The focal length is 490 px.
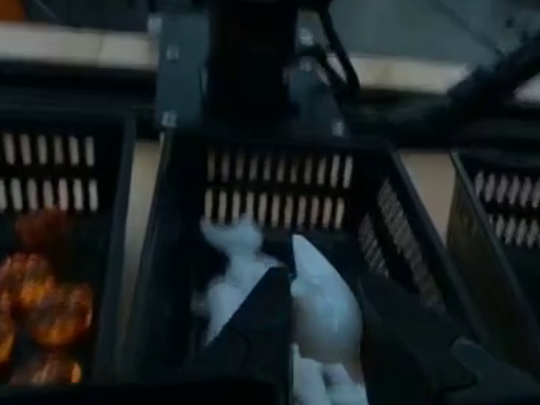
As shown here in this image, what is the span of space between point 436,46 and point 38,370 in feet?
10.193

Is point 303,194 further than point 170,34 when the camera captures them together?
No

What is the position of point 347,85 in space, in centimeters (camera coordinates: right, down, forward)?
(5.8, -8.8, 36.6)

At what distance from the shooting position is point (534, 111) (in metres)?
0.392

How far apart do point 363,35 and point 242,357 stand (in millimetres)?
3047

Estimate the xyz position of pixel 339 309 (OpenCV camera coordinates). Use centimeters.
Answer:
(1.5, 2.3, 10.4)

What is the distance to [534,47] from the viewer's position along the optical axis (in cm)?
32.2

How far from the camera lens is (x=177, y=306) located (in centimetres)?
18.8

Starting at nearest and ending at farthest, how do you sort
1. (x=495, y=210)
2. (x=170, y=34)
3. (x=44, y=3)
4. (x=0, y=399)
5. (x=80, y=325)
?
1. (x=0, y=399)
2. (x=80, y=325)
3. (x=495, y=210)
4. (x=170, y=34)
5. (x=44, y=3)

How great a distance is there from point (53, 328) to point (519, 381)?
17.2 cm

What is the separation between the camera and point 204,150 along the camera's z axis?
9.26 inches

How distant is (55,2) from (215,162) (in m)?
2.366

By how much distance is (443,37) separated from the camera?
3.050 meters

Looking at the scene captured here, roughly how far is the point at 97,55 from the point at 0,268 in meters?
0.255

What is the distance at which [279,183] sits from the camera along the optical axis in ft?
0.811

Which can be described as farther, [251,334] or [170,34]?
[170,34]

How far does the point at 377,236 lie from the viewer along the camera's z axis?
0.236 metres

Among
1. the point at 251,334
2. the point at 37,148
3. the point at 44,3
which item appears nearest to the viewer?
the point at 251,334

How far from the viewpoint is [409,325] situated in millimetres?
78

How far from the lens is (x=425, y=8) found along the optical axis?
136.58 inches

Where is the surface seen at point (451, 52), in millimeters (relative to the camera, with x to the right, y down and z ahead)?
(1083, -896, 2858)

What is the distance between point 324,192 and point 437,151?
0.145 m

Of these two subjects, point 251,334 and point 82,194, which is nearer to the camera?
point 251,334
